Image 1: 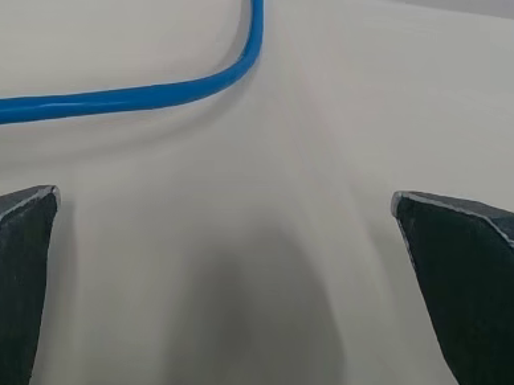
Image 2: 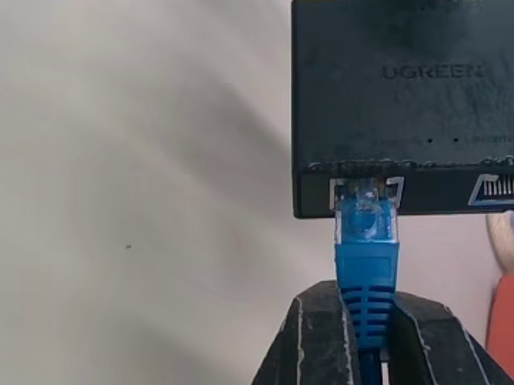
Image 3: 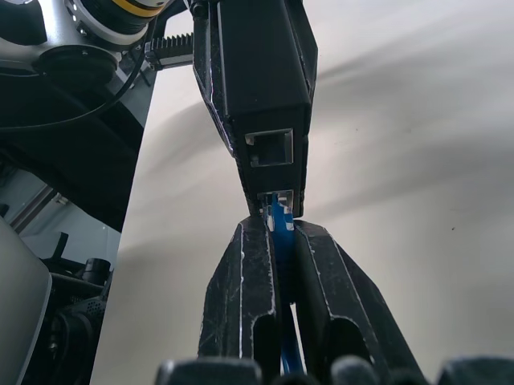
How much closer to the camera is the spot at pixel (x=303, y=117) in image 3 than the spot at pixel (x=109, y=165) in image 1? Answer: 3.5 cm.
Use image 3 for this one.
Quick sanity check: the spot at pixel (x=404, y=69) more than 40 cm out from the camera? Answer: No.
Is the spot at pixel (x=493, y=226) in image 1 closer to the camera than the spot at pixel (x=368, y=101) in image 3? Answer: Yes.
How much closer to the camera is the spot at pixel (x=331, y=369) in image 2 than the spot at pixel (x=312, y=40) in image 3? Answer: 3.8 cm.
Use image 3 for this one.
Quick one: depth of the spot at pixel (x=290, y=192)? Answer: 9.7 cm.
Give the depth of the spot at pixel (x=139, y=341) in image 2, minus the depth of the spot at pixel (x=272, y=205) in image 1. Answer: 6.7 cm.
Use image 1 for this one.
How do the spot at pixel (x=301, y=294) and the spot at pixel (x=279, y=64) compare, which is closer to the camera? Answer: The spot at pixel (x=301, y=294).
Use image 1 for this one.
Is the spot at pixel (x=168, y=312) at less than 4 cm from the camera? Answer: No.
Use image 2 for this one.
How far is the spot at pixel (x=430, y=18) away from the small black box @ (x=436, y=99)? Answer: 2.4 cm.
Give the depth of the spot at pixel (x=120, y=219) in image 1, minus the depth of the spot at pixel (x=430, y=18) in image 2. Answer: -2.2 cm.
